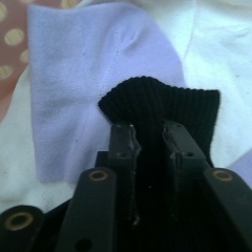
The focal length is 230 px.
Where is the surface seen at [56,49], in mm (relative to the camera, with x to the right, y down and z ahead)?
(-31, -34, 102)

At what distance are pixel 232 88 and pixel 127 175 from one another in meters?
0.09

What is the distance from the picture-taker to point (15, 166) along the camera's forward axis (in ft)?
0.39

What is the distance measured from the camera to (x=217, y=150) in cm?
12.2

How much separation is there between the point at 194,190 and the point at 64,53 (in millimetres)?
80

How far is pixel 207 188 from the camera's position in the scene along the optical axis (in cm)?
6.8

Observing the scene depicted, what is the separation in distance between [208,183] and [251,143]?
0.07m

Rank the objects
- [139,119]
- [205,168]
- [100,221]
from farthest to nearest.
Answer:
[139,119] > [205,168] > [100,221]

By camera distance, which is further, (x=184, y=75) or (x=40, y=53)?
(x=184, y=75)

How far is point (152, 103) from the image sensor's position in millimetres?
98

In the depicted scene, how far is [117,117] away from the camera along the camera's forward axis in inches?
4.08

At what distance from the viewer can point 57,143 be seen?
0.11 metres

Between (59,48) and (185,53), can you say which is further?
(185,53)

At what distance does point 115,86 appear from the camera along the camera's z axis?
0.10m

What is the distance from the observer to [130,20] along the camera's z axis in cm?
12.4

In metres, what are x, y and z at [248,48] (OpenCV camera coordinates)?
(0.073, -0.046, 0.136)

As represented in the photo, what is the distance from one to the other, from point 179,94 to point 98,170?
0.06 metres
